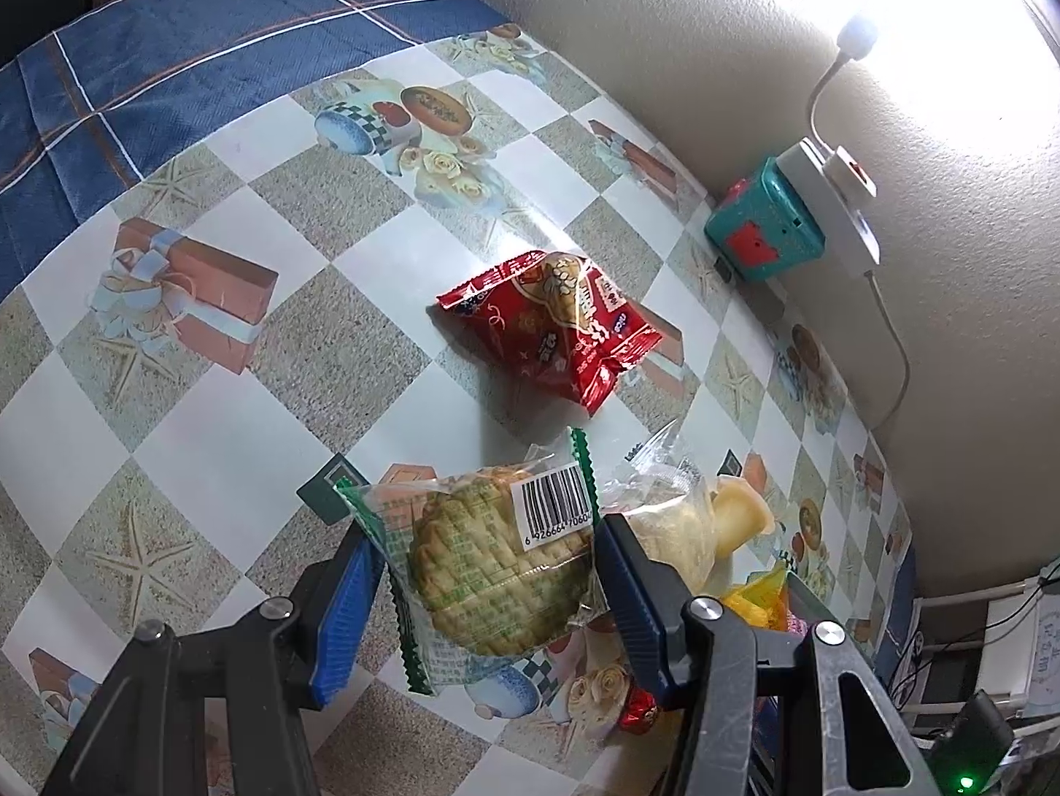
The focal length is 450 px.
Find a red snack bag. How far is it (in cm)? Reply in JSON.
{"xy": [551, 315], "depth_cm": 19.5}
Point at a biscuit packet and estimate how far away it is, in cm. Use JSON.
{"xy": [489, 553], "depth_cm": 10.9}
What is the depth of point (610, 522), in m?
0.110
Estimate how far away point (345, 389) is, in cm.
18.2
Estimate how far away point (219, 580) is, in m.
0.141
